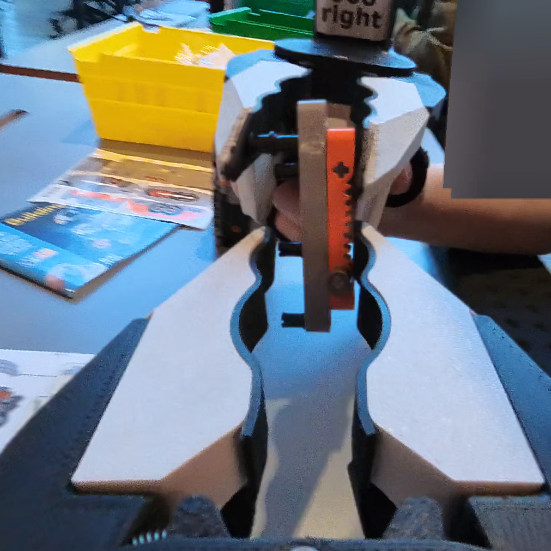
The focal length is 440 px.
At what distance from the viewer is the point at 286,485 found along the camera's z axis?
0.23 m

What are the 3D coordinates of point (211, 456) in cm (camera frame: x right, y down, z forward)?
(-0.9, 2.8, 7.0)

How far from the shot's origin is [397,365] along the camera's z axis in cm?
8.1

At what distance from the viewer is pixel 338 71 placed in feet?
0.68

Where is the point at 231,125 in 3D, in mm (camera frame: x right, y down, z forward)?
(-12, -47, 136)

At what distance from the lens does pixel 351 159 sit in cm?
12.0

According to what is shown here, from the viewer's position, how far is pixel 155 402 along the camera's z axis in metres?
0.08

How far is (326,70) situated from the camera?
8.13 inches

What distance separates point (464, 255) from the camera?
14.97 inches

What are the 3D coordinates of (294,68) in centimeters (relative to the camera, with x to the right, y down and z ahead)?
(1.0, -9.3, 19.4)

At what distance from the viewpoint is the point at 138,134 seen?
21.91 inches

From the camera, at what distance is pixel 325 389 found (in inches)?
10.93

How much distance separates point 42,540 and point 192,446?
0.070 feet
